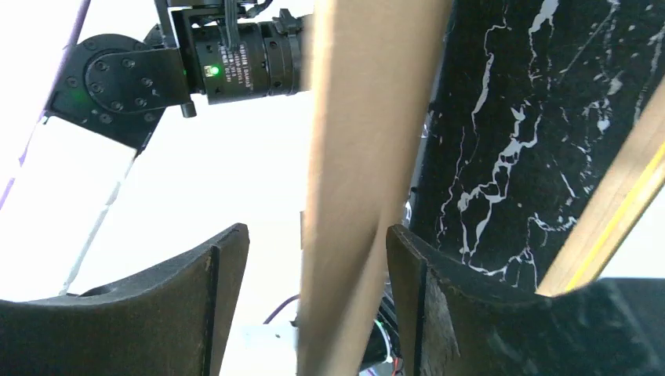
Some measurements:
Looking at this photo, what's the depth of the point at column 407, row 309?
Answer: approx. 4.2 inches
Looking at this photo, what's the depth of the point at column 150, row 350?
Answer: approx. 2.6 inches
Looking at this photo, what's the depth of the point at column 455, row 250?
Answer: approx. 13.4 inches
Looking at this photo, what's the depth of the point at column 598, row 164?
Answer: approx. 8.3 inches
